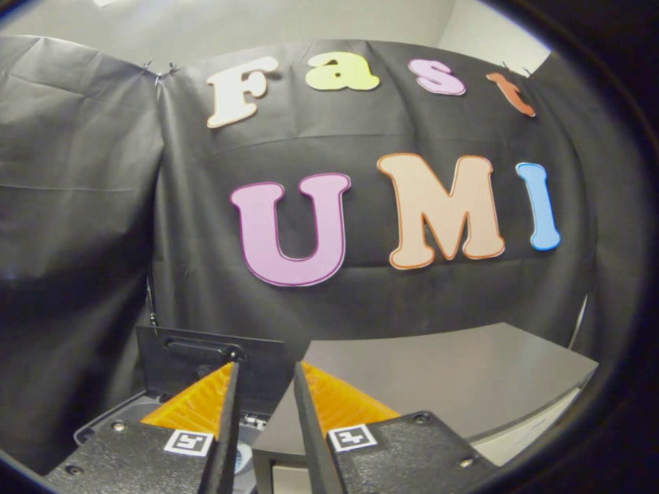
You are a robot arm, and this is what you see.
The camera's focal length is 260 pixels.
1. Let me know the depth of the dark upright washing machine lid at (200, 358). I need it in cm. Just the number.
39.3
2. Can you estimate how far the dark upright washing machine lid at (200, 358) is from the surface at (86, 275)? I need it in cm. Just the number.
36.6
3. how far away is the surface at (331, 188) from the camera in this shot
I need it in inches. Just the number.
23.5
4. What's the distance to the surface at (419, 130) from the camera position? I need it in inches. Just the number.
23.3
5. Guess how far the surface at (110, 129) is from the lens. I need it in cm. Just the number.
49.3
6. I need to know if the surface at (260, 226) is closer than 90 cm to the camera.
Yes
